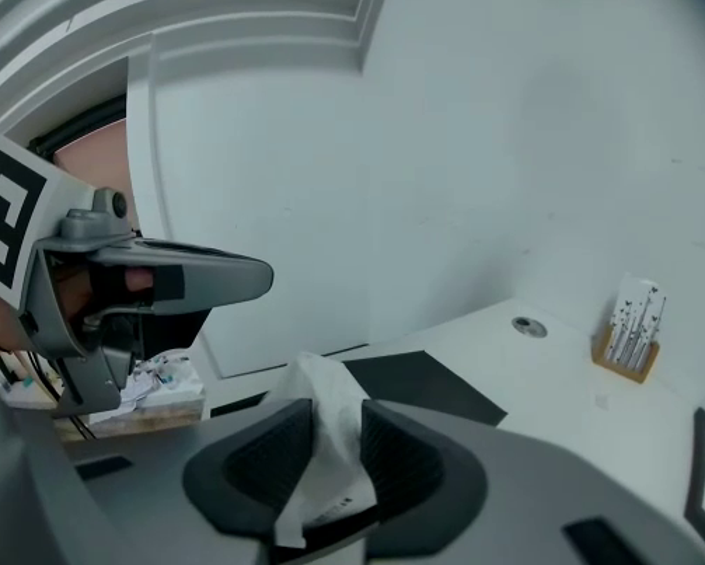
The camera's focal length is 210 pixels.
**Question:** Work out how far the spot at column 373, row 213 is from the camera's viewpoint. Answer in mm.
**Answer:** Looks like 932 millimetres.

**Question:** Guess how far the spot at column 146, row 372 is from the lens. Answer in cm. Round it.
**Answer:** Roughly 86 centimetres.

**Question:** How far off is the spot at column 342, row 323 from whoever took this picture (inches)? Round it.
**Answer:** Somewhere near 43 inches.

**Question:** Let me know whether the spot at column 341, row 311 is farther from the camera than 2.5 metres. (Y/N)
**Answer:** N

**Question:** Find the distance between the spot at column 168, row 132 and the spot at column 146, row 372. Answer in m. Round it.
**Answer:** Roughly 1.26 metres.

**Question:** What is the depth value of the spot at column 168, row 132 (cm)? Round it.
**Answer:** Approximately 55 centimetres.

